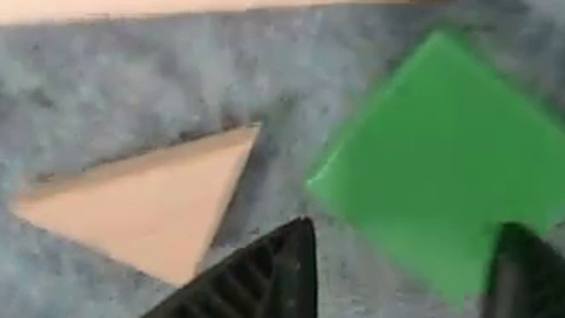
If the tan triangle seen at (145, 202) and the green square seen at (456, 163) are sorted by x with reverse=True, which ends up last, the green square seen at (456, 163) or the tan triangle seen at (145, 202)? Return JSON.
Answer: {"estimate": "the tan triangle"}
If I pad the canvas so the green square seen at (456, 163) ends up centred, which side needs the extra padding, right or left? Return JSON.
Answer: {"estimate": "right"}
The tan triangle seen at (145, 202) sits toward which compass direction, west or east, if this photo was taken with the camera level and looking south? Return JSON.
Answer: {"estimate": "east"}
